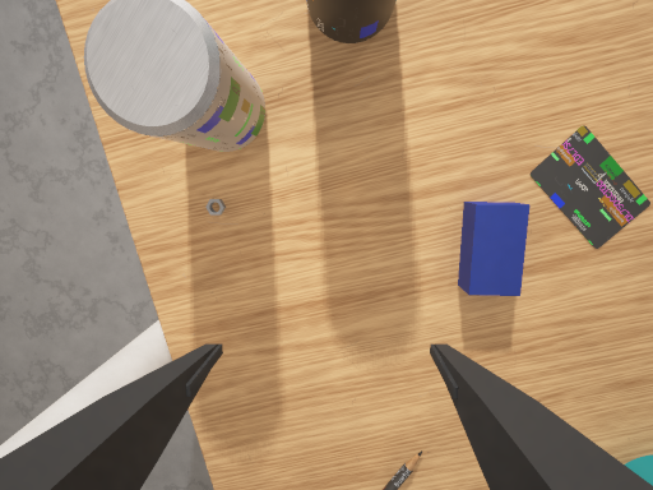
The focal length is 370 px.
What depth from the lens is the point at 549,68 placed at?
0.283 m

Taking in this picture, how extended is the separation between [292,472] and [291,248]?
21.5 cm

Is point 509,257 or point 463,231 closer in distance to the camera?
point 509,257

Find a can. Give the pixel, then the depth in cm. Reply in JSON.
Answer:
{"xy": [171, 75], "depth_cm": 17.5}

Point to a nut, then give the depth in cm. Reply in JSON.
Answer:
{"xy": [211, 208], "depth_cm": 30.5}

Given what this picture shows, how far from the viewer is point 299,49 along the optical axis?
285 millimetres

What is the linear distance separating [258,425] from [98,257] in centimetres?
93.8

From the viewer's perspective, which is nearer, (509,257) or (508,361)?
(509,257)

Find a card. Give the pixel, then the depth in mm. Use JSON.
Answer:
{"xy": [589, 188], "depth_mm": 296}

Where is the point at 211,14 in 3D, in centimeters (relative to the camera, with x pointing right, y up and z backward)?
(-8.7, 17.5, -28.3)

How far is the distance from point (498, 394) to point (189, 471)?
135.1cm

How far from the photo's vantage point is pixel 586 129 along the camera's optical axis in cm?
28.9

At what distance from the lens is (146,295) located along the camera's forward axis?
108.0cm

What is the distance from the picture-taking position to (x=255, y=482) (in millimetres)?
354

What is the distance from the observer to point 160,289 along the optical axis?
32.3 centimetres

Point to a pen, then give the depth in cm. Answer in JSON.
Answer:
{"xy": [402, 474], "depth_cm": 33.8}

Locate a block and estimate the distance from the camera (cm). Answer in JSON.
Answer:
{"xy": [492, 248], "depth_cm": 28.0}

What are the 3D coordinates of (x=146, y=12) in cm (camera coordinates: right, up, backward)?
(-8.3, 10.7, -17.1)

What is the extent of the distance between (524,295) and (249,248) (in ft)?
0.772

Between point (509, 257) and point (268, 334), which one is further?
point (268, 334)

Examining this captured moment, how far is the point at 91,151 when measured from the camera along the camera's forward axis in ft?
3.319

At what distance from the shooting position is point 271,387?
1.103 feet
